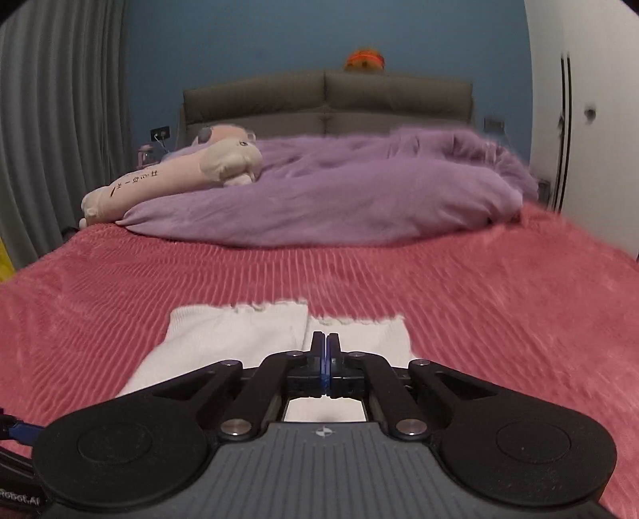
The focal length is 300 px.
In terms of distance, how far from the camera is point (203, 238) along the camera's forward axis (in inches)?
23.18

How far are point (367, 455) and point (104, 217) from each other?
99.0 cm

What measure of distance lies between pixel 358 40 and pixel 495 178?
1438 millimetres

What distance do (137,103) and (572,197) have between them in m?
2.982

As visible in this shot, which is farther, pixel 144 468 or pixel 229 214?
pixel 229 214

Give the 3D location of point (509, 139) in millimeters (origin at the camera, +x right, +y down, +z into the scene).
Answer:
(1314, -930, 1667)

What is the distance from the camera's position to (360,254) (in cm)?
52.2

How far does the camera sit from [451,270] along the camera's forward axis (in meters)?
0.452

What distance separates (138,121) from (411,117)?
73.87 inches

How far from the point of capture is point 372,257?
1.697 ft

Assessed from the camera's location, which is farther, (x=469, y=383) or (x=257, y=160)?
(x=257, y=160)

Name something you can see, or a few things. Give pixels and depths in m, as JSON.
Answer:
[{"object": "purple duvet", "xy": [340, 196], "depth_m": 0.563}, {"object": "grey headboard", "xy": [328, 100], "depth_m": 1.469}, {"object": "pink plush toy", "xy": [180, 172], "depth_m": 0.721}]

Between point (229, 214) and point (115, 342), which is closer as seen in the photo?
point (115, 342)

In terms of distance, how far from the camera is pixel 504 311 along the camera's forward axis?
34.3cm

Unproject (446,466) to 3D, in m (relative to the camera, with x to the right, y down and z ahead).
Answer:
(0.023, 0.037, 0.044)

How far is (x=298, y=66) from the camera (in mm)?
1517

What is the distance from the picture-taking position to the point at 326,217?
22.11 inches

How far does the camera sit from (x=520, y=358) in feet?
0.872
